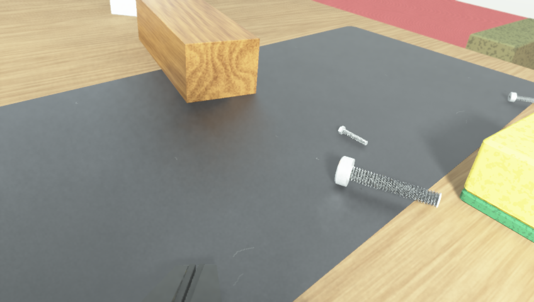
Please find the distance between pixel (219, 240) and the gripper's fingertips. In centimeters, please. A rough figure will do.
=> 2
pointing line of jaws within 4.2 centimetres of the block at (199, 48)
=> No
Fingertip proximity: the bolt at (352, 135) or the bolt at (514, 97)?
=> bolt at (352, 135)
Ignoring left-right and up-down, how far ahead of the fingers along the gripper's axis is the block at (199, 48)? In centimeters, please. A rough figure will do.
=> 12
